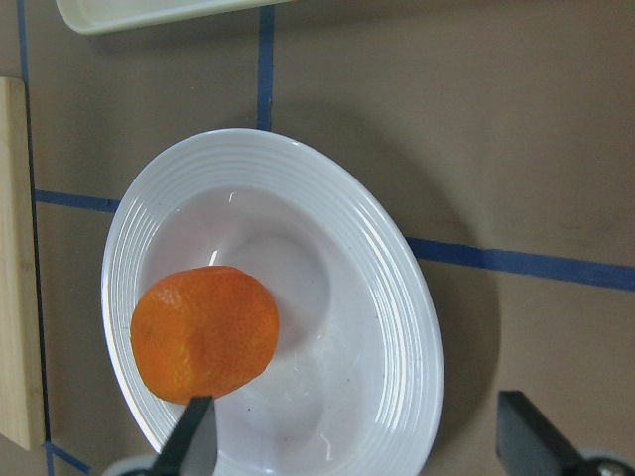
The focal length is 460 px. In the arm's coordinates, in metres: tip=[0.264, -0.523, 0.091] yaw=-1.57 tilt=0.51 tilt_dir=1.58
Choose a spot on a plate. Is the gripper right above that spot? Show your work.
Plate: pixel (344, 402)
Spot straight below the gripper: (406, 356)
Offset right in the picture ≈ -0.041 m
Offset up in the picture ≈ -0.038 m
Picture right, in the arm's axes = (cos(yaw), sin(yaw)) = (cos(-1.57), sin(-1.57)) = (0.001, -1.000)
Picture up, in the arm's axes = (-sin(yaw), cos(yaw)) = (1.000, 0.001)
Move = offset right · picture right + offset up · picture up = -0.041 · (0.001, -1.000) + (-0.038) · (1.000, 0.001) = (-0.038, 0.041) m
Target = tip + move = (0.264, -0.523) + (-0.038, 0.041) = (0.226, -0.482) m
Length of the move = √((-0.038)² + 0.041²) = 0.056 m
Lined up (within 0.02 m)? 0.056 ≥ 0.02, so no
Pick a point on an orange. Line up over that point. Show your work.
Orange: pixel (203, 326)
Spot straight below the gripper: (406, 356)
Offset right in the picture ≈ -0.089 m
Offset up in the picture ≈ 0.011 m
Picture right, in the arm's axes = (cos(yaw), sin(yaw)) = (cos(-1.57), sin(-1.57)) = (0.001, -1.000)
Picture up, in the arm's axes = (-sin(yaw), cos(yaw)) = (1.000, 0.001)
Move = offset right · picture right + offset up · picture up = -0.089 · (0.001, -1.000) + 0.011 · (1.000, 0.001) = (0.011, 0.089) m
Target = tip + move = (0.264, -0.523) + (0.011, 0.089) = (0.275, -0.434) m
Length of the move = √(0.011² + 0.089²) = 0.090 m
Lined up to begin with (within 0.02 m)? 0.090 ≥ 0.02, so no
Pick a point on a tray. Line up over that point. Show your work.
Tray: pixel (89, 17)
Spot straight below the gripper: (406, 356)
Offset right in the picture ≈ -0.234 m
Offset up in the picture ≈ 0.197 m
Picture right, in the arm's axes = (cos(yaw), sin(yaw)) = (cos(-1.57), sin(-1.57)) = (0.001, -1.000)
Picture up, in the arm's axes = (-sin(yaw), cos(yaw)) = (1.000, 0.001)
Move = offset right · picture right + offset up · picture up = -0.234 · (0.001, -1.000) + 0.197 · (1.000, 0.001) = (0.197, 0.234) m
Target = tip + move = (0.264, -0.523) + (0.197, 0.234) = (0.461, -0.289) m
Length of the move = √(0.197² + 0.234²) = 0.306 m
Lined up to begin with (within 0.02 m)? 0.306 ≥ 0.02, so no
